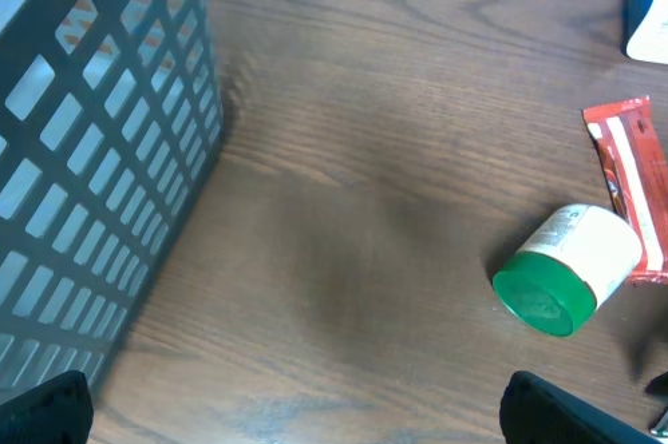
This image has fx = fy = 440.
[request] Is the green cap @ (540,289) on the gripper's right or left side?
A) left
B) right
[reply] B
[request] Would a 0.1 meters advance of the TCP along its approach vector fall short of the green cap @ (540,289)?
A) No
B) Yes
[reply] B
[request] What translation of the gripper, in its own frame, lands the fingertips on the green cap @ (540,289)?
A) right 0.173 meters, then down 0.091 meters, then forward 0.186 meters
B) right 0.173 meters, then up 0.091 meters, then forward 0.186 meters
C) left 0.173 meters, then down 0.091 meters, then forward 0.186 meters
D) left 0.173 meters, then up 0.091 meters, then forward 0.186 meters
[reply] A
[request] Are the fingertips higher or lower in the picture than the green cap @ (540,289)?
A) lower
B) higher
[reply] A
